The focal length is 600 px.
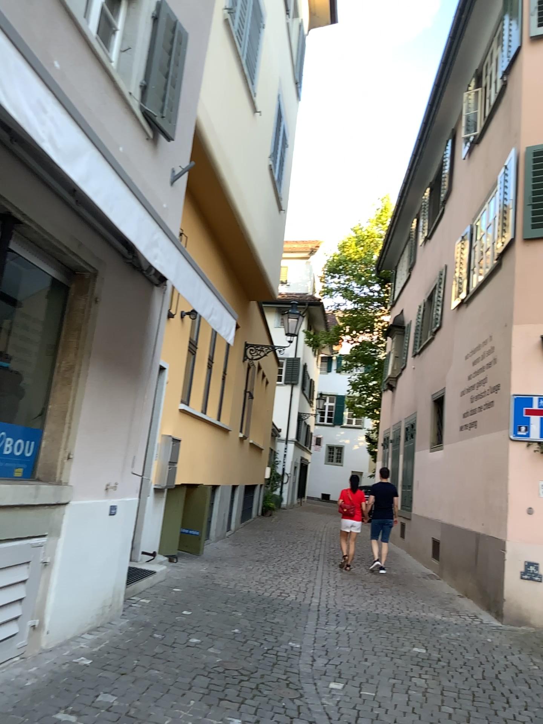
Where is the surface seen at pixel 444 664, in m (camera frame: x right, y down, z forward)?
(1.41, 2.52, 4.88)

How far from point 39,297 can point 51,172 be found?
1.28 metres

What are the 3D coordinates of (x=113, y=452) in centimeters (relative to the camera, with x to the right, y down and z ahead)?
(-127, 79, 486)

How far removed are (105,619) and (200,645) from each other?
857 millimetres

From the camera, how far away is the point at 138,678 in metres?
3.77

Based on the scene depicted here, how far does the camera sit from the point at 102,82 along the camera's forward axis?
4.14 m

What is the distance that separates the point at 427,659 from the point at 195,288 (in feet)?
11.8

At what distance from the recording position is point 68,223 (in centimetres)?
407

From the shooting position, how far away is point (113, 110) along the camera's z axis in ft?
14.2

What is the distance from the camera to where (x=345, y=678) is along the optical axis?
4.31 meters

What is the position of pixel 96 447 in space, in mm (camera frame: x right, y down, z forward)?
(-1323, 703, 4566)

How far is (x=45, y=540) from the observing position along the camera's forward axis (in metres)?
3.90

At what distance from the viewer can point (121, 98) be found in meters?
4.50

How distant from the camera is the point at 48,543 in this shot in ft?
12.9

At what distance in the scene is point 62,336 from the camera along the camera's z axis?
14.2 feet
